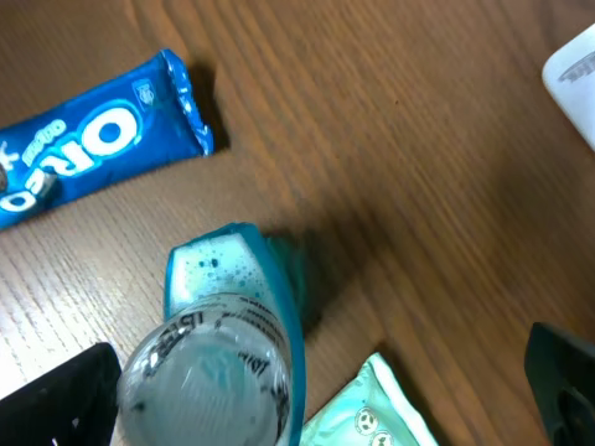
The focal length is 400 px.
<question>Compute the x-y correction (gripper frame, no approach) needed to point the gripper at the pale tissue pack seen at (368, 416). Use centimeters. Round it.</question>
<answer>3cm to the right, 12cm down</answer>
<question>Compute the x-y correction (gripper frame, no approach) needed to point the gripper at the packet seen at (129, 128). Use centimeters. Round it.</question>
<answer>10cm to the left, 3cm up</answer>
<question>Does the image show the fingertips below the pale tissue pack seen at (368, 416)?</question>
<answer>no</answer>
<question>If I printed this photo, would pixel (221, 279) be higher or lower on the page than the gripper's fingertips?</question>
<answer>higher</answer>
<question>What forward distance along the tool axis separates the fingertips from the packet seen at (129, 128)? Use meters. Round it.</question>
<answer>0.14m</answer>
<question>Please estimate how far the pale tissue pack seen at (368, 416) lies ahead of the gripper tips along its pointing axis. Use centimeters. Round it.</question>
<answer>8cm</answer>
